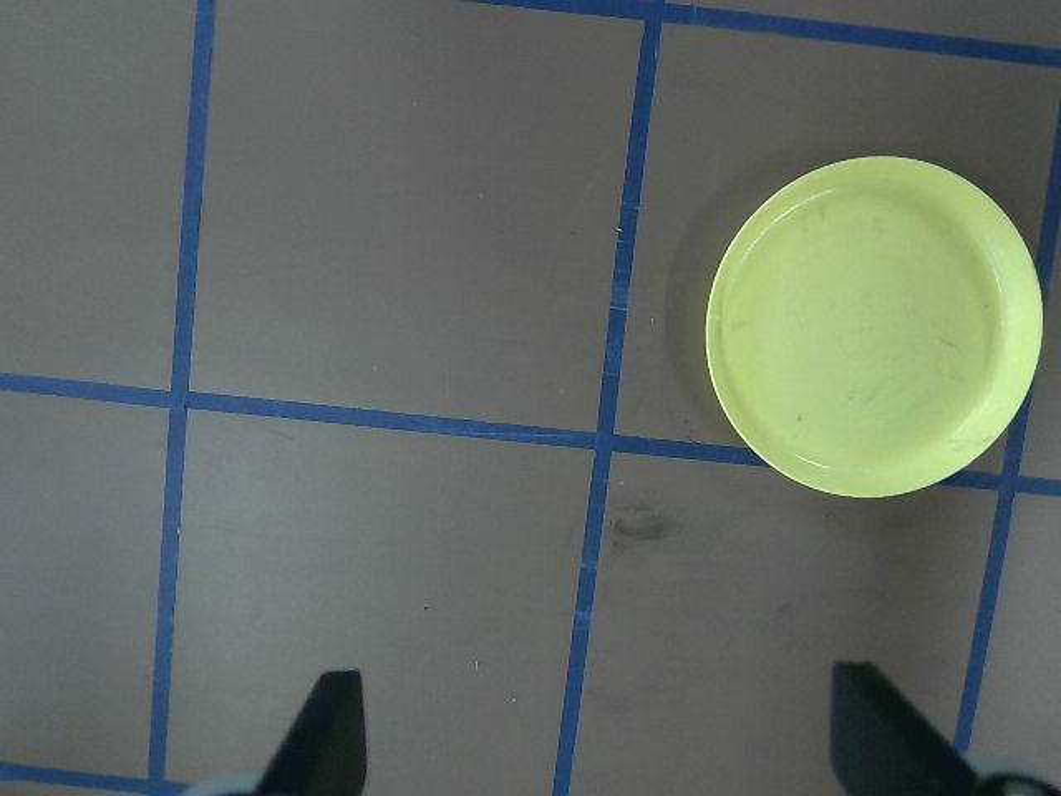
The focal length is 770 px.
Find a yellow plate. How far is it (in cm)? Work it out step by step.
Position in the image: (874, 307)
Endpoints: (874, 158), (874, 495)
Size in the image = 495 − 158 = 337 px
Physical size ≈ 18.5 cm
Distance = focal length × physical size / size in the image = 770 × 18.5 / 337 = 42.3 cm
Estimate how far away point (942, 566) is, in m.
0.450
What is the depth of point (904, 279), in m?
0.429
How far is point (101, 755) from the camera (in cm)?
46.0
